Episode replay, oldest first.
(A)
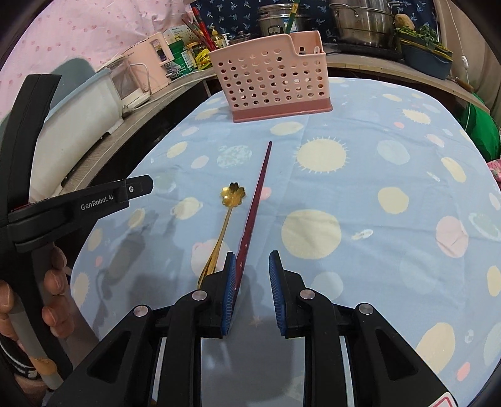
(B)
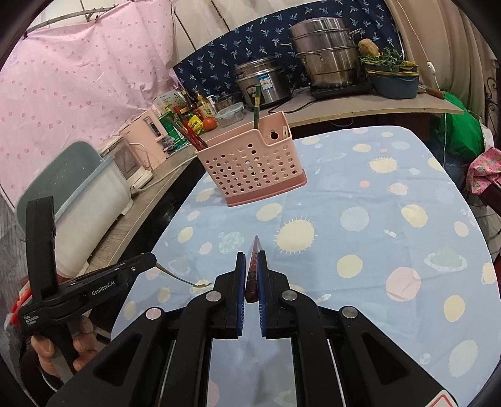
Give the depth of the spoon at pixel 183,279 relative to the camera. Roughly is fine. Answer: 13 inches
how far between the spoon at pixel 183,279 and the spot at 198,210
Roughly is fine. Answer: 8 inches
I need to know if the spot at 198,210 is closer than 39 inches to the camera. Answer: yes
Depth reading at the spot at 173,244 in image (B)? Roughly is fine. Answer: 16 inches
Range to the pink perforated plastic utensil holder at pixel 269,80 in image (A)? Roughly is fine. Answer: 10 inches
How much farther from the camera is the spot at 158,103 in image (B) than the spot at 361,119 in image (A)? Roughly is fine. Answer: 29 inches
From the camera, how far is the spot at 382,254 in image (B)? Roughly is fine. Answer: 8 inches
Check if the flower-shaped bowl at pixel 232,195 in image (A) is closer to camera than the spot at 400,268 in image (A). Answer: no
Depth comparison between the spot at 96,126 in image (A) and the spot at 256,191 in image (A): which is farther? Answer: the spot at 96,126 in image (A)
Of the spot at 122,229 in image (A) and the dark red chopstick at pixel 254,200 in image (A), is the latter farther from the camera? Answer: no
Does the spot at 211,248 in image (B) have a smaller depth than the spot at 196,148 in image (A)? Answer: no
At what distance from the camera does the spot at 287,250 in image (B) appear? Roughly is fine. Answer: 11 inches
